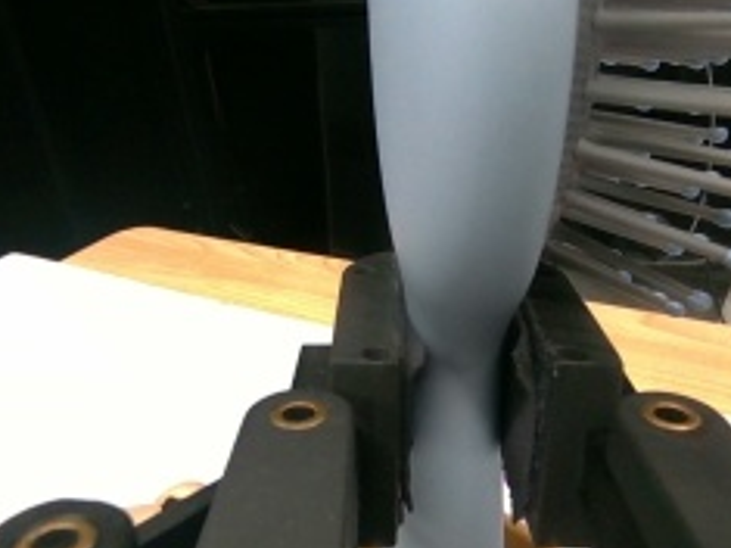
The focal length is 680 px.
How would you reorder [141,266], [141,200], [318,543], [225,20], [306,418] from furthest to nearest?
[141,200] > [225,20] > [141,266] > [306,418] > [318,543]

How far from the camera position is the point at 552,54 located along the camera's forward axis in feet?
0.237

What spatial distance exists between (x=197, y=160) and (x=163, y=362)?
108.4cm

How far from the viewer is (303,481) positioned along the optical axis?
63 mm

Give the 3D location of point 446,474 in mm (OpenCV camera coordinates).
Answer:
(11, 28, 92)

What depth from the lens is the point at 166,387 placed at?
1.013 feet

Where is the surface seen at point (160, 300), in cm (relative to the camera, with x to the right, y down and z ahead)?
(-11.5, 1.5, 38.6)

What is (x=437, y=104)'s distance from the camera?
7.4 cm

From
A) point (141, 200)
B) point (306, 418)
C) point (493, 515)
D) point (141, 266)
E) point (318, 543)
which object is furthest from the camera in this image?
point (141, 200)

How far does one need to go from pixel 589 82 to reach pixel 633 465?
5.8 cm

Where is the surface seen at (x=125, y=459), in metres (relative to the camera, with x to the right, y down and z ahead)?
(-0.094, 0.073, 0.268)

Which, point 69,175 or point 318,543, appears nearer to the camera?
point 318,543

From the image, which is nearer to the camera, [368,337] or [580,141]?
[368,337]

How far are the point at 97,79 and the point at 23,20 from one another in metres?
0.157

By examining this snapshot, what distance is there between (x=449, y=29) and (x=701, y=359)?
0.289 metres

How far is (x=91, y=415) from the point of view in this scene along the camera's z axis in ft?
0.971

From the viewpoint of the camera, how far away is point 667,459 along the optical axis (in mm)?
64

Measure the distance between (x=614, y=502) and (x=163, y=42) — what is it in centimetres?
131.8

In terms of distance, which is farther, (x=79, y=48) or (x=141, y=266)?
(x=79, y=48)

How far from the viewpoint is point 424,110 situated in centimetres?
7.5

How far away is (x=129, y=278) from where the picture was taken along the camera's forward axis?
416 mm

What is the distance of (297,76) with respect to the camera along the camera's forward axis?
1223 mm
